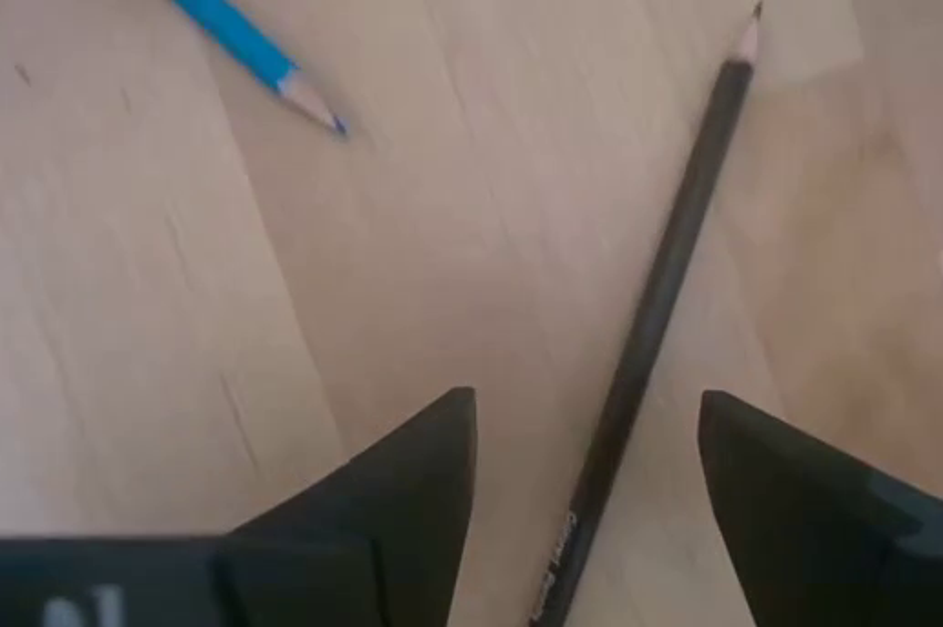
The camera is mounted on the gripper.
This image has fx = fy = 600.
Robot, how far are your fingertips from the slim dark graphite pencil at pixel (x=659, y=328) in centimeters? A rough figure will do. Answer: 3 cm
